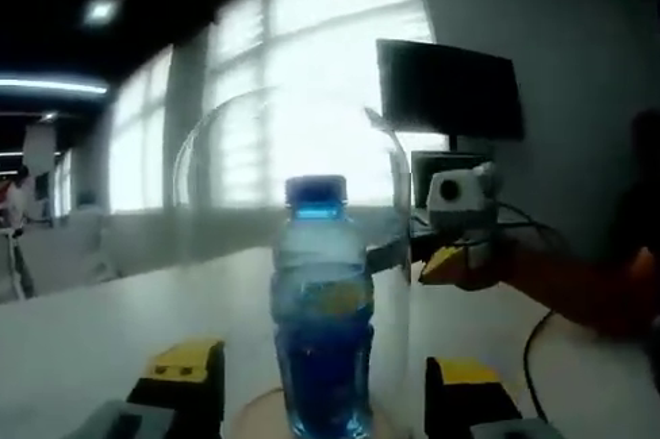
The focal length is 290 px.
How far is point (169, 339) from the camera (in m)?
0.375
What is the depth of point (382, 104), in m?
0.923
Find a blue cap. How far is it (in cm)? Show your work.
Pixel: (314, 189)
Opposite edges: (285, 191), (344, 188)
Size in the image = √((344 − 285)² + (191 − 188)²) = 59 px
Physical size ≈ 3.6 cm
Distance from the camera = focal length × physical size / size in the image = 290 × 3.6 / 59 = 17.7 cm
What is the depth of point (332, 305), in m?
0.156
